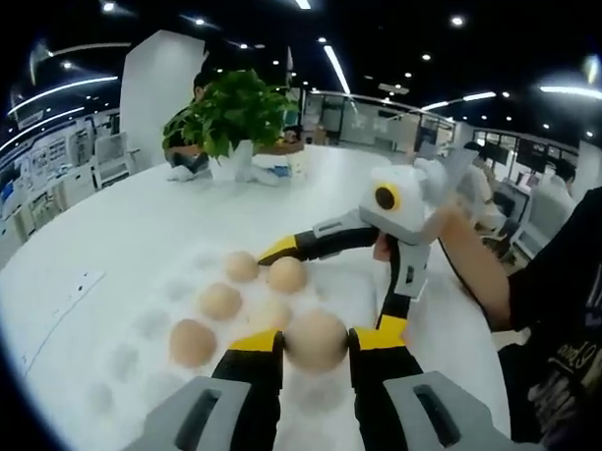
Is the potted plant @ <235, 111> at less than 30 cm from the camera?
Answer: No.
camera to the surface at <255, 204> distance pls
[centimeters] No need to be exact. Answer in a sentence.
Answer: From the lens, the surface at <255, 204> is about 47 cm away.
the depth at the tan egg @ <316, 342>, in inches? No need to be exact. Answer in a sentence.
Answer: The tan egg @ <316, 342> appears at a camera distance of 4 in.
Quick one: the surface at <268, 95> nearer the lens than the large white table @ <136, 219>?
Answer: No.
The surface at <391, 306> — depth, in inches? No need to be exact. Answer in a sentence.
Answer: The surface at <391, 306> lies at roughly 6 in from the camera.
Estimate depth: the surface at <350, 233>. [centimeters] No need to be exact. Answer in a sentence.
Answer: The distance between the lens and the surface at <350, 233> is 23 cm.
